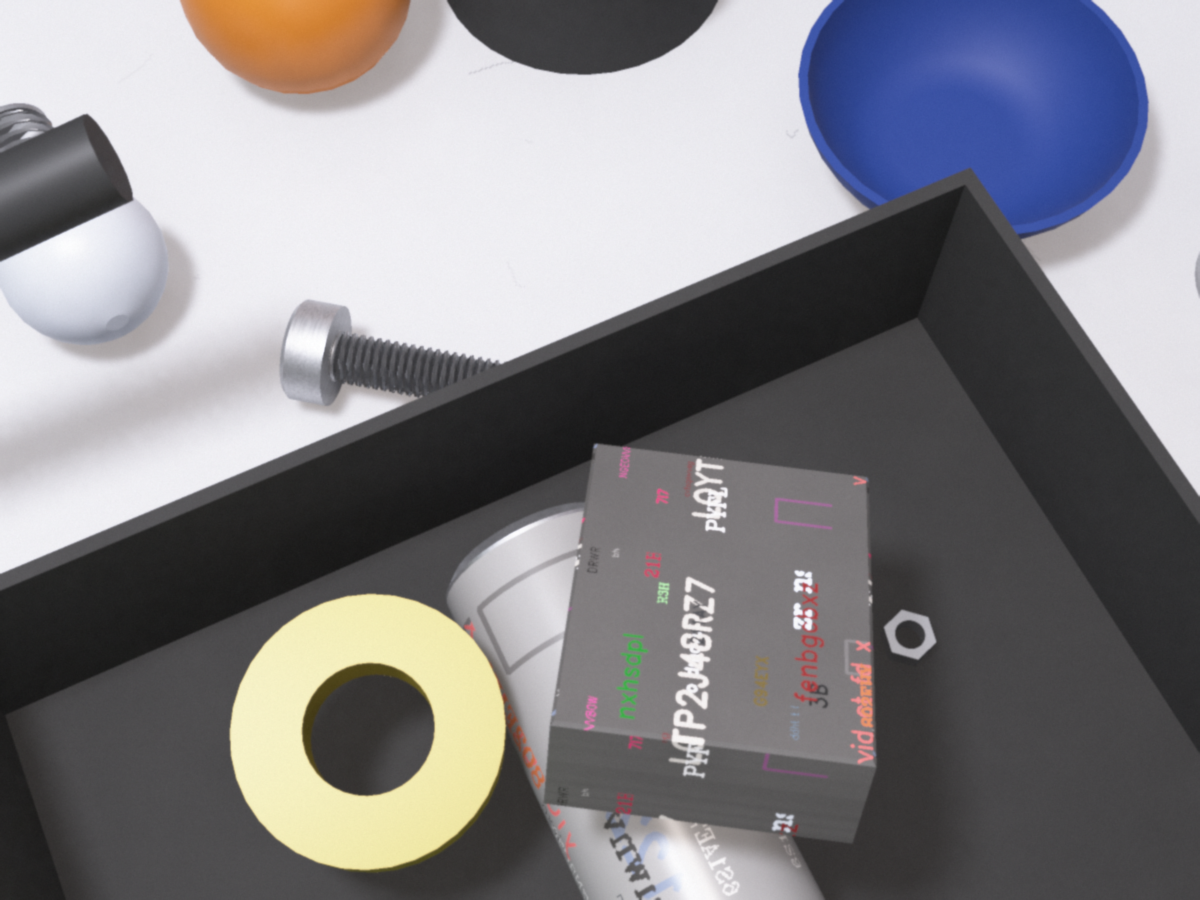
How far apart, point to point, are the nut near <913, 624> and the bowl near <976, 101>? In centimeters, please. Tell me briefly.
They're about 18.7cm apart.
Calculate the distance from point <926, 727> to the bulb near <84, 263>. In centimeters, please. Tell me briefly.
roughly 27.0cm
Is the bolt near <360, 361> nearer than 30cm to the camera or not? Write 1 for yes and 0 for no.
0
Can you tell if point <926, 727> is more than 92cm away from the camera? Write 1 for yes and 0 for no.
0
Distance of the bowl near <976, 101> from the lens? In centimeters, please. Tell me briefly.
I'd estimate 52.8cm.
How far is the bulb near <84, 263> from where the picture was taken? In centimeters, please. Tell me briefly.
The camera is 45.5cm from the bulb near <84, 263>.
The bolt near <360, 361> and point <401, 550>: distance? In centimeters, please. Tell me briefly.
They're about 5.7cm apart.
